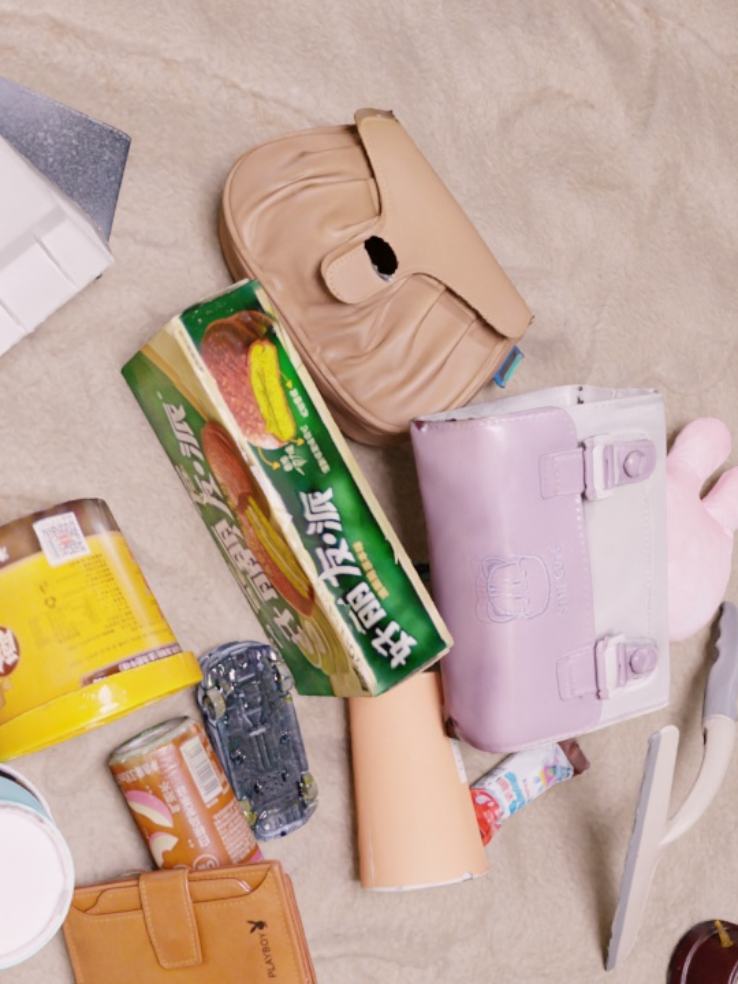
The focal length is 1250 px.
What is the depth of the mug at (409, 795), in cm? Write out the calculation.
Endpoints: (395, 685), (442, 886)
Physical size: about 12.6 cm
Size in pixels = sqrt((442 - 395)^2 + (886 - 685)^2) = 206 px
Distance from the camera = focal length * physical size / size in pixels = 1250 * 12.6 / 206 = 76.5 cm
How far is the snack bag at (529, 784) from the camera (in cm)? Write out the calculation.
Endpoints: (476, 820), (578, 743)
Physical size: about 8.3 cm
Size in pixels = sqrt((578 - 476)^2 + (820 - 743)^2) = 128 px
Distance from the camera = focal length * physical size / size in pixels = 1250 * 8.3 / 128 = 81.1 cm
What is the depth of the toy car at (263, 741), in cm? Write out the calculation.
Endpoints: (229, 643), (290, 833)
Physical size: about 12.0 cm
Size in pixels = sqrt((290 - 229)^2 + (833 - 643)^2) = 200 px
Distance from the camera = focal length * physical size / size in pixels = 1250 * 12.0 / 200 = 75.0 cm
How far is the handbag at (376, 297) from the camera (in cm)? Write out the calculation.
Endpoints: (275, 138), (465, 404)
Physical size: about 20.2 cm
Size in pixels = sqrt((465 - 275)^2 + (404 - 138)^2) = 327 px
Distance from the camera = focal length * physical size / size in pixels = 1250 * 20.2 / 327 = 77.2 cm
